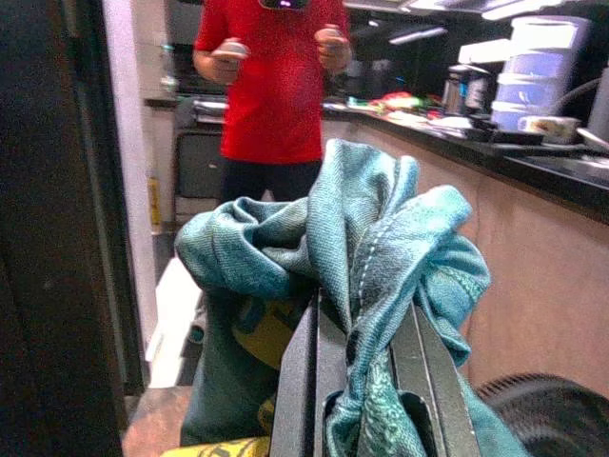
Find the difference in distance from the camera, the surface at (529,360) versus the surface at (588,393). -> about 32 cm
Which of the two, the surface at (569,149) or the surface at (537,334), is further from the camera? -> the surface at (569,149)
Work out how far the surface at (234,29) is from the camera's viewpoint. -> about 105 cm
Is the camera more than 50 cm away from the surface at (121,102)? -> yes
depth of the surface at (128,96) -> about 95 cm
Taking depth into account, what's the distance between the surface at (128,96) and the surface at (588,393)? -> about 107 cm
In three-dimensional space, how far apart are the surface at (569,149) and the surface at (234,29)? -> about 96 cm
